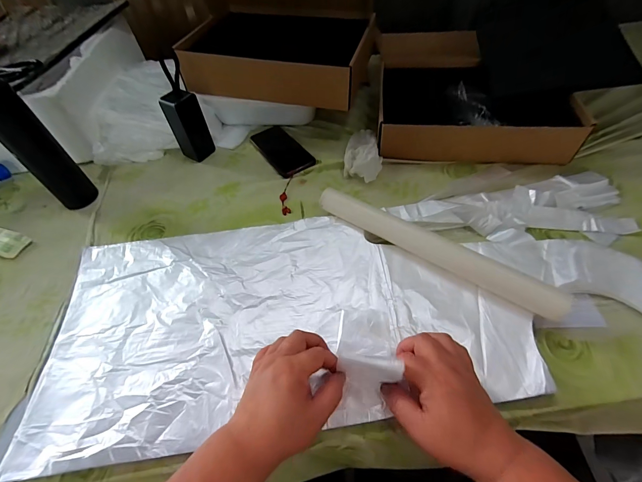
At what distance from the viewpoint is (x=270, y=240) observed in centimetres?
49.9

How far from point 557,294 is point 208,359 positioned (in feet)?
1.442

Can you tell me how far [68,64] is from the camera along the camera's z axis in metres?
0.653

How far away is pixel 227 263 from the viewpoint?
47.7 cm

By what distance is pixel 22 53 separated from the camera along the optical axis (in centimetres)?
70.5

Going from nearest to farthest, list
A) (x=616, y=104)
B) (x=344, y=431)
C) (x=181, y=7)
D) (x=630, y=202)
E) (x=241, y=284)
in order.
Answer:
(x=344, y=431), (x=241, y=284), (x=630, y=202), (x=616, y=104), (x=181, y=7)

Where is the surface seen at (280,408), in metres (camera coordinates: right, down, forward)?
(-0.037, 0.156, 0.287)

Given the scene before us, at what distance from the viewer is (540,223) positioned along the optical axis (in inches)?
19.87

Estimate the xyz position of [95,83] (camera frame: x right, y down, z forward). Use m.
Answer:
(-0.496, -0.346, 0.681)

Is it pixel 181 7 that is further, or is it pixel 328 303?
pixel 181 7

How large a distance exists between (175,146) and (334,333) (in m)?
0.538

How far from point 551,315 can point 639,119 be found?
55.7 centimetres

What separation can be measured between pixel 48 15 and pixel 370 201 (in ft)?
3.505

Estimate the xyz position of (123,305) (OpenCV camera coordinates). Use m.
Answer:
(-0.286, 0.093, 0.448)

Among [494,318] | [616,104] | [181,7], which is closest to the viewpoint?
[494,318]

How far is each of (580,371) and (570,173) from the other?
0.368m

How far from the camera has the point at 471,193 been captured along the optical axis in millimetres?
545

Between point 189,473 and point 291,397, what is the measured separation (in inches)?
3.97

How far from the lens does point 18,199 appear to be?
0.643m

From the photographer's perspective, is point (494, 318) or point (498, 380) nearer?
point (498, 380)

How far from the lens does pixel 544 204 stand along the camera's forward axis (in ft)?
1.664

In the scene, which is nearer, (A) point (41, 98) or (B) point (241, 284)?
(B) point (241, 284)

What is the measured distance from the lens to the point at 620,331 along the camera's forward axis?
0.393 metres
